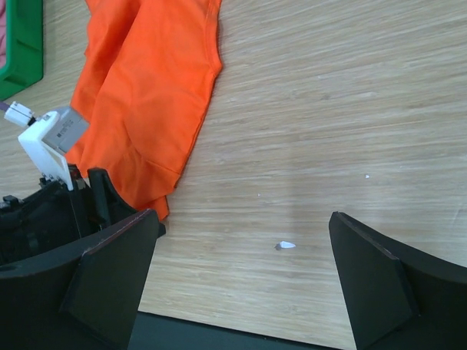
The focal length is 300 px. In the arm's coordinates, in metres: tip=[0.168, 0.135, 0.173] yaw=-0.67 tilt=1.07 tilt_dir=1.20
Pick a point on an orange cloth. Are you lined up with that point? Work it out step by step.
Orange cloth: at (142, 95)
Spot straight below the gripper: (323, 220)
Error right in the picture ≈ -0.218 m
Error up in the picture ≈ 0.155 m
Picture right, in the arm's axes = (cos(yaw), sin(yaw)) = (cos(-0.67), sin(-0.67)) = (0.784, -0.621)
Picture up, in the arm's axes = (-sin(yaw), cos(yaw)) = (0.621, 0.784)
Move = error right · picture right + error up · picture up = -0.218 · (0.784, -0.621) + 0.155 · (0.621, 0.784) = (-0.075, 0.257) m
New position = tip + move = (0.168, 0.135) + (-0.075, 0.257) = (0.093, 0.392) m
Length of the move = √((-0.075)² + 0.257²) = 0.268 m
Lined up (within 0.02 m)? 0.268 ≥ 0.02, so no
